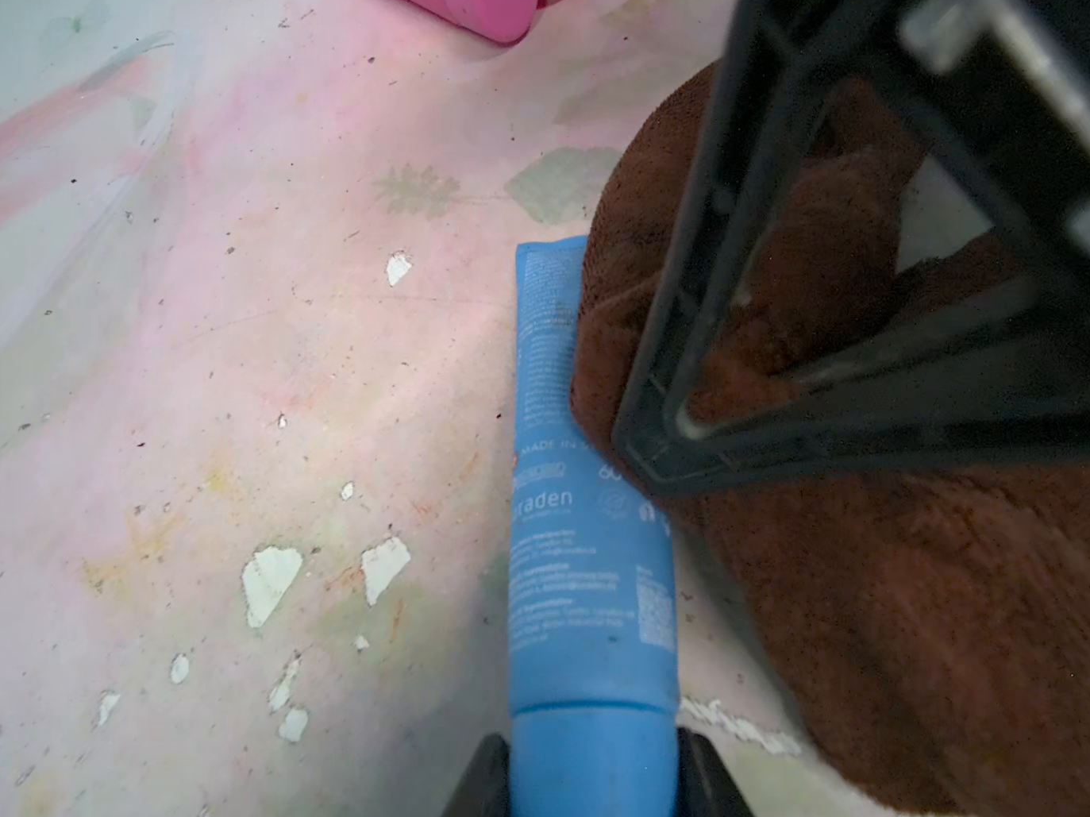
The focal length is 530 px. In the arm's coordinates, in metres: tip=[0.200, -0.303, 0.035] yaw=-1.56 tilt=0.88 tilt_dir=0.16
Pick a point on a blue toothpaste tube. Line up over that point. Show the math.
Blue toothpaste tube: at (579, 703)
Where the gripper would land: (593, 737)
Error right in the picture ≈ 0.001 m
Error up in the picture ≈ 0.006 m
Picture right, in the arm's axes = (cos(yaw), sin(yaw)) = (cos(-1.56), sin(-1.56)) = (0.011, -1.000)
Picture up, in the arm's axes = (-sin(yaw), cos(yaw)) = (1.000, 0.011)
Move = error right × picture right + error up × picture up = 0.001 × (0.011, -1.000) + 0.006 × (1.000, 0.011) = (0.006, -0.001) m
Target = tip + move = (0.200, -0.303) + (0.006, -0.001) = (0.206, -0.304) m
Distance to move = √(0.006² + (-0.001)²) = 0.006 m
Lined up before moving (within 0.02 m)? 0.006 < 0.02, so yes
